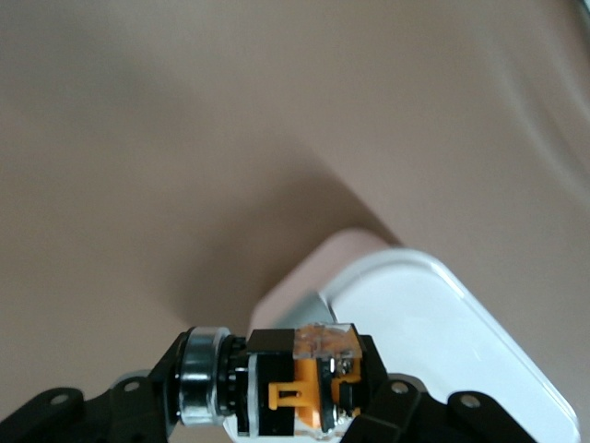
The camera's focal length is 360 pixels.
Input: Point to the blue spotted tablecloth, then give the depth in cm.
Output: not visible
Input: Range to the spot at [564, 19], in cm?
Output: 37.0 cm
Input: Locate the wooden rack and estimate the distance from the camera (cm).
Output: no wooden rack visible
Input: Give the pixel coordinates of the orange switch.
Output: [298, 383]
